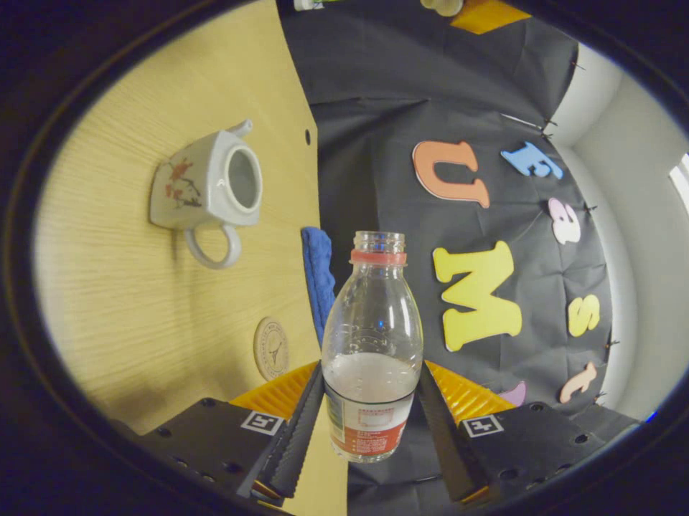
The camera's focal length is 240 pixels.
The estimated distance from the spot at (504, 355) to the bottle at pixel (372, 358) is 76.3cm.
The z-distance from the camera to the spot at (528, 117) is 85.3cm.
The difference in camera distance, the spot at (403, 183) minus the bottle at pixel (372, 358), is 66.3cm.
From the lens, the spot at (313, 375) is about 11.8cm away.
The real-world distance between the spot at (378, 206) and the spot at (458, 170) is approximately 40.1cm.
